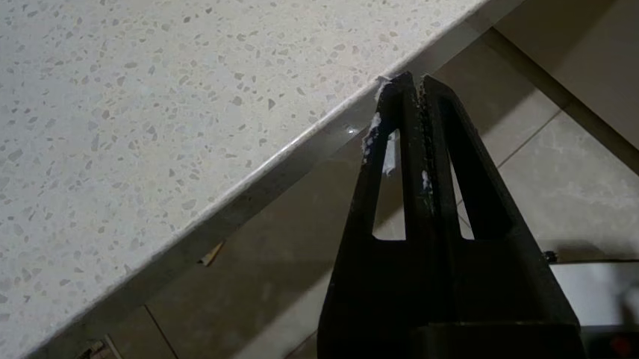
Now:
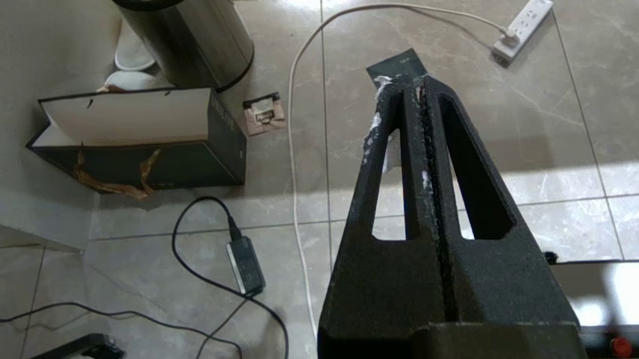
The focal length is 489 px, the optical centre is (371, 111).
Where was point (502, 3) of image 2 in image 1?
hidden
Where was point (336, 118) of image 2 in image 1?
hidden
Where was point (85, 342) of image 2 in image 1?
out of view
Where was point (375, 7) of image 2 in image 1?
hidden
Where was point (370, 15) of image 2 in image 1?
hidden
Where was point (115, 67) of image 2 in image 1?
hidden
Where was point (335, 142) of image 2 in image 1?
hidden
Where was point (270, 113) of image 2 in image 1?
hidden
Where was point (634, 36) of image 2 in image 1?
hidden
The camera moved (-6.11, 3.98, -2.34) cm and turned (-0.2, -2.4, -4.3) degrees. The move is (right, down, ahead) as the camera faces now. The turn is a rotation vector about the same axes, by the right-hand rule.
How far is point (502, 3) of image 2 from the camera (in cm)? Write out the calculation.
Match in image 1: hidden, so can't triangulate
Depth by eye ≈ 129.1 cm
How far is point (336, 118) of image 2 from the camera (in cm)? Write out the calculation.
Match in image 1: hidden, so can't triangulate
Depth by eye ≈ 115.1 cm
